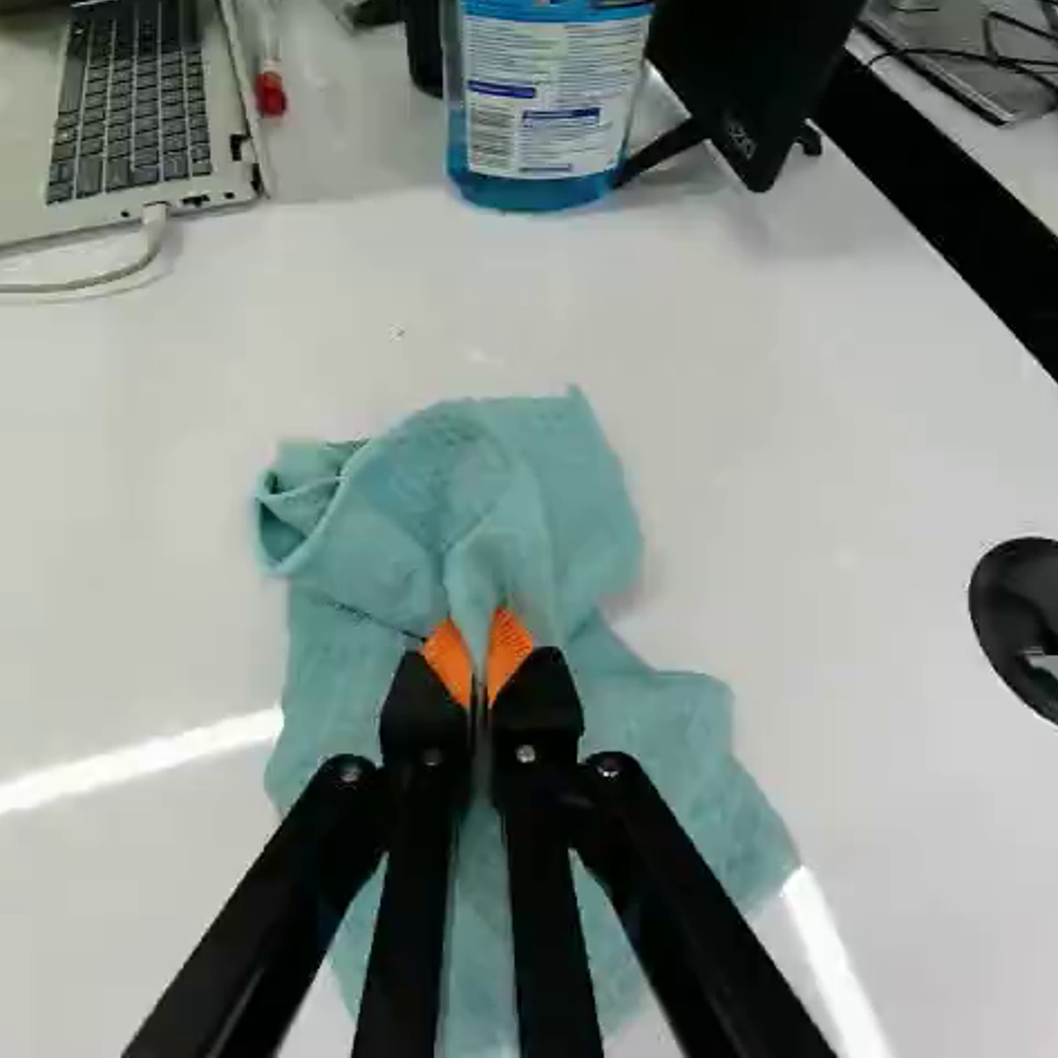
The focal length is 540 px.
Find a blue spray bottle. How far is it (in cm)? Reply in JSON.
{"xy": [546, 99], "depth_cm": 28.1}
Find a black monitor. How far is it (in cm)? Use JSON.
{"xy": [752, 63], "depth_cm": 26.3}
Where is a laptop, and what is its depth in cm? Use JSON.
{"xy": [124, 99], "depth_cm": 36.3}
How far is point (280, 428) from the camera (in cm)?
26.8
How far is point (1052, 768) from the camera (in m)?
0.20
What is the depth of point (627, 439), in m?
0.27
